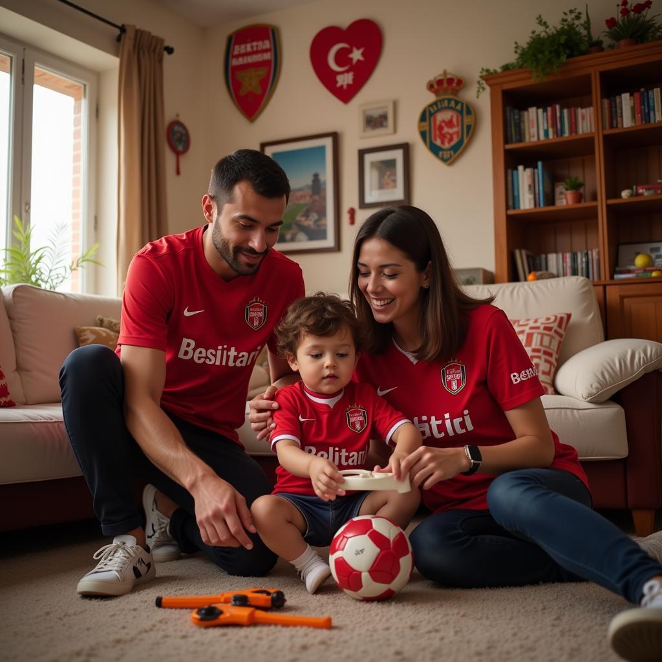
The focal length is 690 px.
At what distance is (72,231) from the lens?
4320mm

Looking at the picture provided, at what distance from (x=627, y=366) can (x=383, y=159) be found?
2.51 m

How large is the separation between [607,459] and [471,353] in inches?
35.8

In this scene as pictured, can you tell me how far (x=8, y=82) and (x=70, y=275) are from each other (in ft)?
3.76

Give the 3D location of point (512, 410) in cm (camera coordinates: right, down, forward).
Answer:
(43, 19, 162)

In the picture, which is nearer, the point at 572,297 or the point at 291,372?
the point at 291,372

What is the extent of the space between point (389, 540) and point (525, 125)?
3.06 metres

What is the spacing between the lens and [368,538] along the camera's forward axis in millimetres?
1437

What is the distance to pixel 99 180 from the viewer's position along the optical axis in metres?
4.42

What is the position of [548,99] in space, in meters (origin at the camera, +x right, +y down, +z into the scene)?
(1.25, -1.33, 3.99)

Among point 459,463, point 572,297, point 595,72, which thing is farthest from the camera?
point 595,72

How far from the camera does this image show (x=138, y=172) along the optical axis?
423 cm

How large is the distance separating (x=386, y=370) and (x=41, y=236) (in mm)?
2973

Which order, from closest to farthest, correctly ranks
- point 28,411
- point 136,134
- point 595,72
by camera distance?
point 28,411, point 595,72, point 136,134

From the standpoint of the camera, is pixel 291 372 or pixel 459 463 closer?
pixel 459 463

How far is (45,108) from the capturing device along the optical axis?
4.13m

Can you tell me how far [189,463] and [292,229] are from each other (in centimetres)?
329

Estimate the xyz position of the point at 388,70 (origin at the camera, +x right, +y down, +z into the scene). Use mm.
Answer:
(366, -1645, 4375)

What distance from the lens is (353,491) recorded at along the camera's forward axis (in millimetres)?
1724

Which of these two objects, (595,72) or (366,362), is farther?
(595,72)

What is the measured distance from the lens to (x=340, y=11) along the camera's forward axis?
4.50 metres

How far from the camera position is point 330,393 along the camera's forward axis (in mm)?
1755

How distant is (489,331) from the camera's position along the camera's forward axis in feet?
5.50
